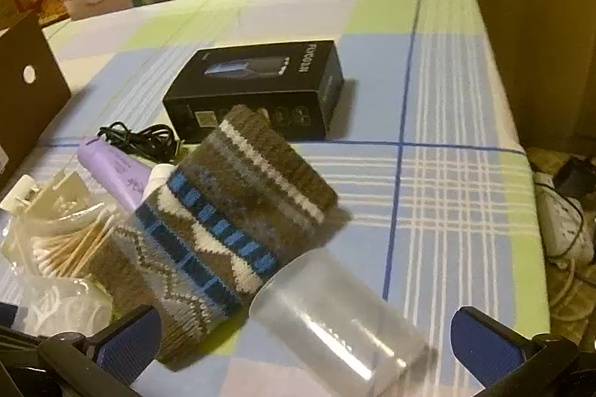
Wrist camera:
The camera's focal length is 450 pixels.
[INFO] width across the translucent plastic cup (centimeters): 4.9
[INFO] estimated 3D distance, the translucent plastic cup at pixel 355,341 to the knitted sock at pixel 242,205 (centimeters): 10.3
[INFO] the knitted sock distance from viewpoint (centimeters): 25.6
